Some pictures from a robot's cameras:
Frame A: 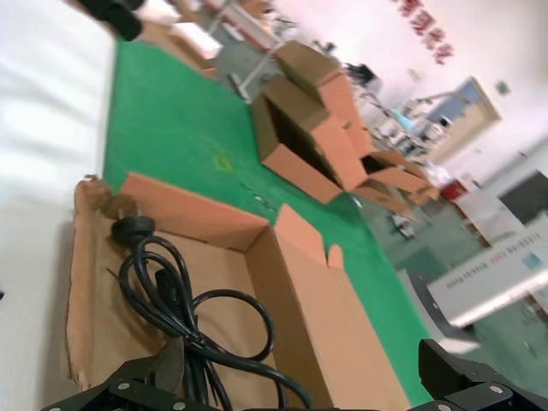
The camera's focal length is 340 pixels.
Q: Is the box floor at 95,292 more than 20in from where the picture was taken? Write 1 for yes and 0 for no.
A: 0
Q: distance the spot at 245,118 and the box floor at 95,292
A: 21.2in
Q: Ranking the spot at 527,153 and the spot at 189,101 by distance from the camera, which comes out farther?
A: The spot at 527,153
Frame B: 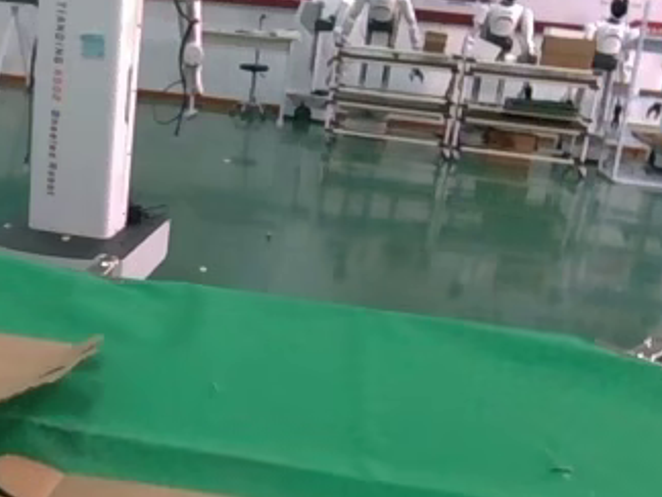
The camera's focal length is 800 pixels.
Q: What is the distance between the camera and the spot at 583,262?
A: 167.1in
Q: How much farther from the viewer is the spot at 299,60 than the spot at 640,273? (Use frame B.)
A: 94.9in
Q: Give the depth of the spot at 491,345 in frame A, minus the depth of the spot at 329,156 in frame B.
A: -98.7in
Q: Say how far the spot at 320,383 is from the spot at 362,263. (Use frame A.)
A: 14.5in
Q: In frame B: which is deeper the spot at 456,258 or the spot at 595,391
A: The spot at 456,258
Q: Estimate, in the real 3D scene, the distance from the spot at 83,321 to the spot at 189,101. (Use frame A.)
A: 18.4in
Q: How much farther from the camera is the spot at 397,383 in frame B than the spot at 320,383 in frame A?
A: 14.1in
